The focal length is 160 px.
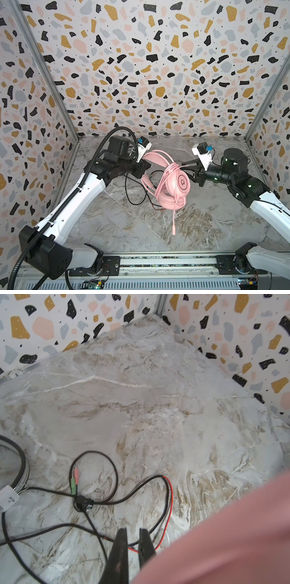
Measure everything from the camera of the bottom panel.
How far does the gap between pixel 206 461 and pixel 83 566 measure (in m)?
0.365

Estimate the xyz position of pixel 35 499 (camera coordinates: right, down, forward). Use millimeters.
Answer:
(-223, 115, 312)

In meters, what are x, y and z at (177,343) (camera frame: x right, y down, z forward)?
(0.120, -0.342, 0.650)

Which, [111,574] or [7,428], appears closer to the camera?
[111,574]

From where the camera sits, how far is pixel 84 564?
288 millimetres

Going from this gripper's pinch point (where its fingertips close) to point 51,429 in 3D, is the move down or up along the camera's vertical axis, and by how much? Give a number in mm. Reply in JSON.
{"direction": "up", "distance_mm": 76}

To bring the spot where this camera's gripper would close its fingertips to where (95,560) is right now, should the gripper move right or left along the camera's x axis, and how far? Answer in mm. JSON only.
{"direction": "left", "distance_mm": 89}

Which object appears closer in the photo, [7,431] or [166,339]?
[7,431]

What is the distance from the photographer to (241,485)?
1.477ft

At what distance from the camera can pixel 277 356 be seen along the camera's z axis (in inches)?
22.93

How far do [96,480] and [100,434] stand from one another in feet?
0.366

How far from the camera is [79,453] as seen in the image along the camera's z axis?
1.227 ft

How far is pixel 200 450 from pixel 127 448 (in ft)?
0.679

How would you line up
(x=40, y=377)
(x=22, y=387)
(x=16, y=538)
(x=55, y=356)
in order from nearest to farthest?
1. (x=16, y=538)
2. (x=22, y=387)
3. (x=40, y=377)
4. (x=55, y=356)

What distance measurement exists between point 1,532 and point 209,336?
0.848 meters

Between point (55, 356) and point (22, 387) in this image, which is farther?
point (55, 356)

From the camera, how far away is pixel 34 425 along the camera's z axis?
1.233 feet

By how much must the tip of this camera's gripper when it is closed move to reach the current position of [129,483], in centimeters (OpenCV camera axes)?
(-3.1, 4.4, 28.2)

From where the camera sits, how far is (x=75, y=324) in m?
0.501

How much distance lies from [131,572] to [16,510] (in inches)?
13.79

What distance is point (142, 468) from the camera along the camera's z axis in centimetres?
39.7

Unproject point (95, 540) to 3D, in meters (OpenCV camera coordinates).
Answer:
(-0.099, 0.190, 0.309)

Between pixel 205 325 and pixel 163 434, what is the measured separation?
0.489 meters

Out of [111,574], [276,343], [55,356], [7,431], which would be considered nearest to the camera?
[111,574]

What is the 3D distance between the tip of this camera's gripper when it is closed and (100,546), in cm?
27.1

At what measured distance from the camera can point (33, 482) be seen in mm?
324

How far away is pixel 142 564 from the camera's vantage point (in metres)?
0.066
